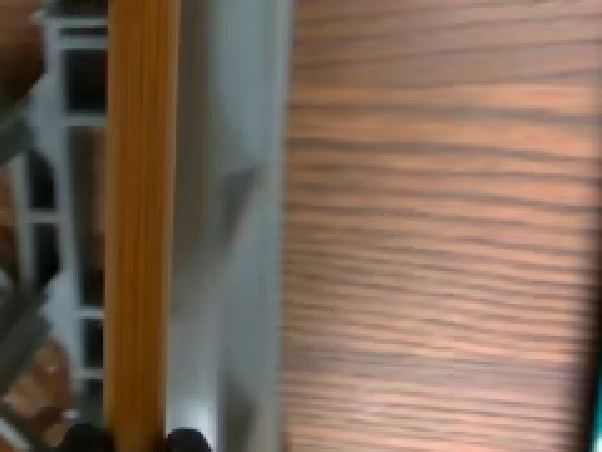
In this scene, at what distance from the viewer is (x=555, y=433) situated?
0.236 m

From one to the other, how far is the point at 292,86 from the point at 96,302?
0.241 feet

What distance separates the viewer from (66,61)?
18.1cm

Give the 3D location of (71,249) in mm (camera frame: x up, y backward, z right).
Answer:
(-6, -199, -58)

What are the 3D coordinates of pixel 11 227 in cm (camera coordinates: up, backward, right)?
(-0.1, -20.2, -7.5)

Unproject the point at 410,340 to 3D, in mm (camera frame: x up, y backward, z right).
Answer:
(-30, -227, 27)

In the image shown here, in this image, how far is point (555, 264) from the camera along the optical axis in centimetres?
21.7

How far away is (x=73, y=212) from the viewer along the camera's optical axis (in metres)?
0.196

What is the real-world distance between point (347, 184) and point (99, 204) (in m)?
0.063

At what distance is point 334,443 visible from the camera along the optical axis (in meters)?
0.241

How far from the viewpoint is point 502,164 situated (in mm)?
208

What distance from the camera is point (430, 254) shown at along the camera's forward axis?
218mm

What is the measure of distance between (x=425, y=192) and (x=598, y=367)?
64 mm

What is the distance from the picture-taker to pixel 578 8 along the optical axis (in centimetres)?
19.4

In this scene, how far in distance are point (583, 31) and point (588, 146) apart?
27 mm

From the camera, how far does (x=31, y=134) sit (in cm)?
18.5

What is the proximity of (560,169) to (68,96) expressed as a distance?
0.386ft
